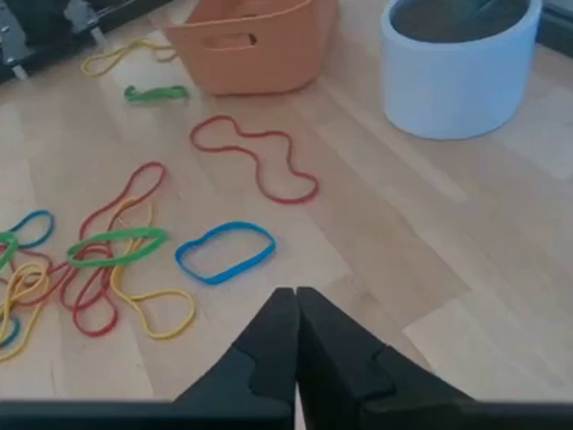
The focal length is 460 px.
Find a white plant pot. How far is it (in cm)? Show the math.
Position in the image: (456, 55)
Edge pixels: (382, 65), (530, 65)
Size in pixels = 530 - 382 = 148 px
True size ~ 9.4 cm
Depth = focal length * true size / size in pixels = 460 * 9.4 / 148 = 29.2 cm
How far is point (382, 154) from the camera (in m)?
0.336
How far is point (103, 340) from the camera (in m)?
0.297
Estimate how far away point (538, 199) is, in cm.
28.0
